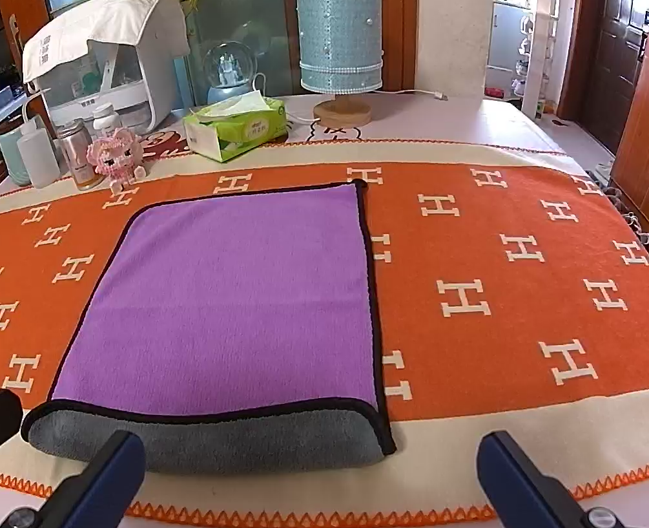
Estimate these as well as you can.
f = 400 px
foreground pick, the point at (431, 437) vs the point at (145, 330):
The point at (431, 437)
the point at (610, 123) / the point at (8, 276) distance:
3377 millimetres
nearer the camera, the point at (8, 276) or the point at (610, 123):
The point at (8, 276)
the point at (289, 164) distance to camera:
549 millimetres
the point at (547, 352)/the point at (495, 30) closer to camera:
The point at (547, 352)
